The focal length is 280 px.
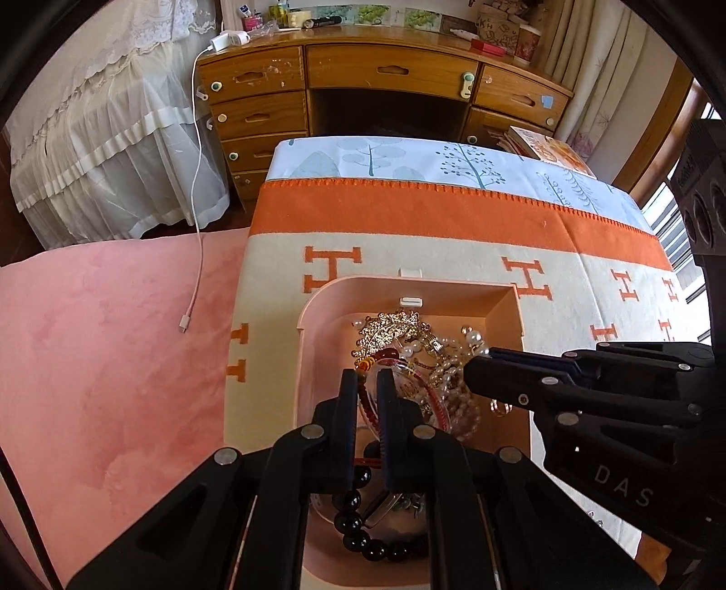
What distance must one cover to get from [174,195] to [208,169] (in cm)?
17.2

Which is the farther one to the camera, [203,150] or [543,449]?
[203,150]

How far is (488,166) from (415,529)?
38.7 cm

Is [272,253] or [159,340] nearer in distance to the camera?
[272,253]

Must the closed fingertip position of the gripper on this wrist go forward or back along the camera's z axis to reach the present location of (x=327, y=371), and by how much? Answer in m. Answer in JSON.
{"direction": "forward", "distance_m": 0.050}

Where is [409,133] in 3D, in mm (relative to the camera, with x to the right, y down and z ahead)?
(183, -674, 914)

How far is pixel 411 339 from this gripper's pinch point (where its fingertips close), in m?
0.065

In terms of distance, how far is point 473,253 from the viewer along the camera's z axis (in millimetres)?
231

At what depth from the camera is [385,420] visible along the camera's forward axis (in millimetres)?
87

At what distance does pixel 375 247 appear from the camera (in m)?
0.229

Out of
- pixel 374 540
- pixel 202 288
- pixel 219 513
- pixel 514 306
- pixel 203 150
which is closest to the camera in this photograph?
pixel 219 513

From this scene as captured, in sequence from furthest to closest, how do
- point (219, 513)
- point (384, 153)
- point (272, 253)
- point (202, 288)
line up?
point (202, 288)
point (384, 153)
point (272, 253)
point (219, 513)

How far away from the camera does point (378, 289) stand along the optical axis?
0.557 feet

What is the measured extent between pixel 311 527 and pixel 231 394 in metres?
0.105

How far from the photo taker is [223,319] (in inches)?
13.01

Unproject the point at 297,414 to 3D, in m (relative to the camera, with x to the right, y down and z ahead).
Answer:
(-0.032, 0.053, 0.129)

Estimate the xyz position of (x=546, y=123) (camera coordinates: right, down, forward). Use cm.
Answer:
(62.5, -62.1, 62.7)

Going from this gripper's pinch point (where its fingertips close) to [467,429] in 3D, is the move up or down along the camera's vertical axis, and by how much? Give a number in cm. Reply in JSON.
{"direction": "down", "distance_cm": 4.6}

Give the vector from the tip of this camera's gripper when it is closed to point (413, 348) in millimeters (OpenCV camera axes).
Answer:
(35, -8, 54)

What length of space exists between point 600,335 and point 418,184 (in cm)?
24.4

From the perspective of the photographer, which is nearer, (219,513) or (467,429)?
(219,513)

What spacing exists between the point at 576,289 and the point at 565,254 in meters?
0.043

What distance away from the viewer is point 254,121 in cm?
72.0

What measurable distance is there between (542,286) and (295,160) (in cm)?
29.6

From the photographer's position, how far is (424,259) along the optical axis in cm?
22.5

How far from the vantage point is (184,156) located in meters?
0.712

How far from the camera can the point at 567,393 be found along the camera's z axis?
7.5 cm
